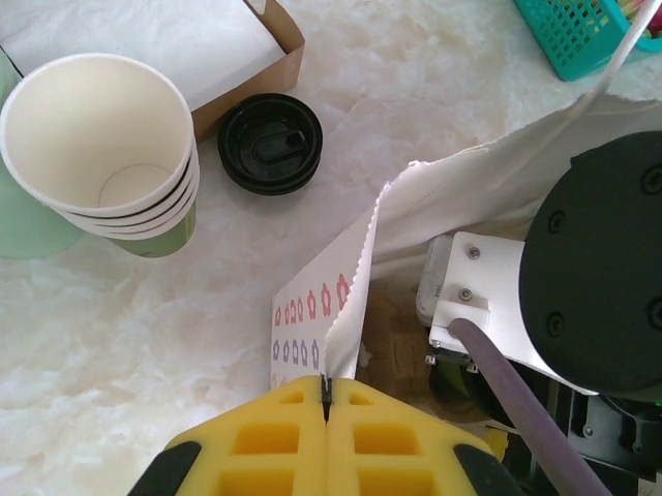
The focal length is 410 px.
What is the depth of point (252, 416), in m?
0.073
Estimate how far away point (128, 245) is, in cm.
28.3
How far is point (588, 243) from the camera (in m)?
0.091
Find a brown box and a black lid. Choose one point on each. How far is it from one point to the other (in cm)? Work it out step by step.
Brown box: at (279, 78), depth ≈ 37.1 cm
Black lid: at (270, 136), depth ≈ 36.7 cm
Offset in the image plane ≈ 5.6 cm
Depth offset = 37.1 - 36.7 = 0.4 cm
Straight-line distance = √(offset in the image plane² + depth offset²) = √(5.6² + 0.4²) = 5.6 cm
